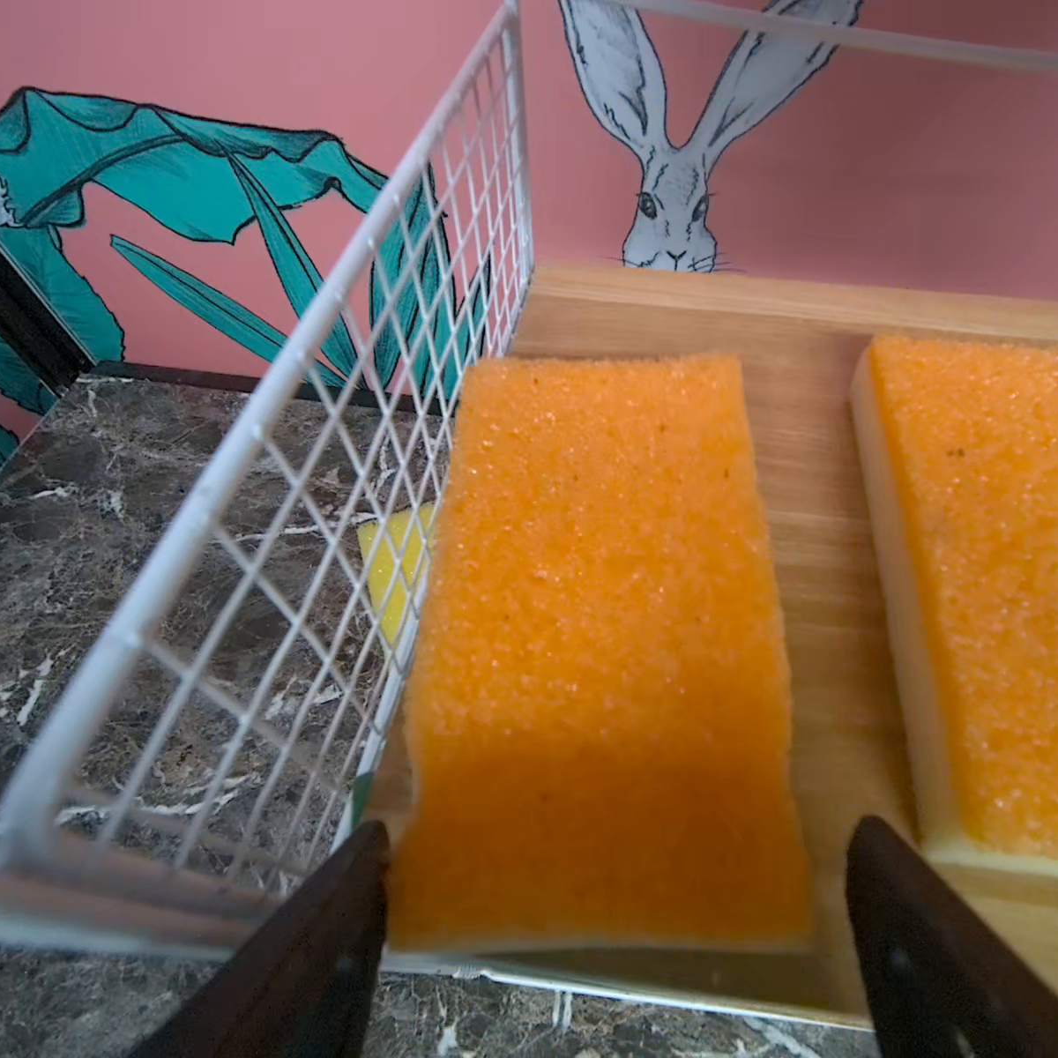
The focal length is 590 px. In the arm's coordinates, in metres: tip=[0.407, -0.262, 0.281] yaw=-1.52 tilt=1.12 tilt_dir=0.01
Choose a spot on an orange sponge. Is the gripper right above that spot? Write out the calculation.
Orange sponge: at (601, 643)
Going straight down, the gripper lands at: (617, 848)
Offset right in the picture ≈ -0.002 m
Offset up in the picture ≈ 0.030 m
Picture right, in the arm's axes = (cos(yaw), sin(yaw)) = (cos(-1.52), sin(-1.52)) = (0.051, -0.999)
Picture up, in the arm's axes = (-sin(yaw), cos(yaw)) = (0.999, 0.051)
Move = offset right × picture right + offset up × picture up = -0.002 × (0.051, -0.999) + 0.030 × (0.999, 0.051) = (0.030, 0.004) m
Target = tip + move = (0.407, -0.262) + (0.030, 0.004) = (0.437, -0.258) m
Distance to move = √(0.030² + 0.004²) = 0.030 m
Lined up (within 0.02 m)? 0.030 ≥ 0.02, so no
